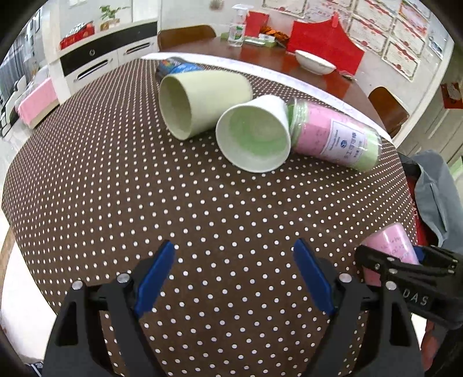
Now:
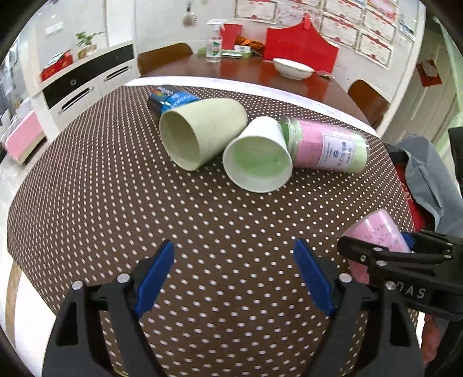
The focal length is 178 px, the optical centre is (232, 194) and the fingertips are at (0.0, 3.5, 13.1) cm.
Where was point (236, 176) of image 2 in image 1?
[229, 150]
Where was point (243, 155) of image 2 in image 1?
[240, 129]
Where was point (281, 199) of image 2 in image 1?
[275, 182]
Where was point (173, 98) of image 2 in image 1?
[179, 68]
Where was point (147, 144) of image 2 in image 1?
[147, 112]
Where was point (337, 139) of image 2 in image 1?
[346, 129]
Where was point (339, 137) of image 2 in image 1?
[349, 127]
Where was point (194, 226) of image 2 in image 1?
[175, 198]
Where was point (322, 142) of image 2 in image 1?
[330, 128]
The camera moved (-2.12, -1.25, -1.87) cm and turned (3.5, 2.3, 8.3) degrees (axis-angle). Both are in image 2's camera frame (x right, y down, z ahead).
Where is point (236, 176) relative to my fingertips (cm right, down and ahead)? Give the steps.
Match in image 1: (229, 150)
Lens distortion: small
With the camera's turn undone = (229, 150) rotated by (-3.5, -2.3, -8.3) degrees = (216, 163)
Disparity in x = 216 - 236 = -20 px
Pixels from centre = 216 - 232 = -16 px
Depth = (focal length * move right - pixels from centre * move ahead) / disparity = (178 * (-2.12) - (-16) * (-1.87)) / (-20) = (-377.36 - 29.92) / (-20) = -407.28 / (-20) = 20.4 cm
Right of the camera = (x - centre x) * depth / focal length = (236 - 232) * 20.4 / 178 = 0.5 cm
Down from the camera = (y - centre y) * depth / focal length = (176 - 194) * 20.4 / 178 = -2.1 cm
Offset = (right, down, depth) - fingertips = (0.5, -2.1, 20.4) - (0.0, 3.5, 13.1) = (0.5, -5.6, 7.3) cm
Between the fingers? no
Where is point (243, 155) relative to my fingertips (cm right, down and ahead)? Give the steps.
Match in image 1: (240, 129)
Lens distortion: small
With the camera's turn undone = (240, 129) rotated by (-3.5, -2.3, -8.3) degrees = (224, 141)
Disparity in x = 224 - 243 = -19 px
Pixels from centre = 224 - 232 = -8 px
Depth = (focal length * move right - pixels from centre * move ahead) / disparity = (178 * (-2.12) - (-8) * (-1.87)) / (-19) = (-377.36 - 14.96) / (-19) = -392.32 / (-19) = 20.6 cm
Right of the camera = (x - centre x) * depth / focal length = (243 - 232) * 20.6 / 178 = 1.3 cm
Down from the camera = (y - centre y) * depth / focal length = (155 - 194) * 20.6 / 178 = -4.5 cm
Offset = (right, down, depth) - fingertips = (1.3, -4.5, 20.6) - (0.0, 3.5, 13.1) = (1.3, -8.0, 7.5) cm
Between the fingers? no
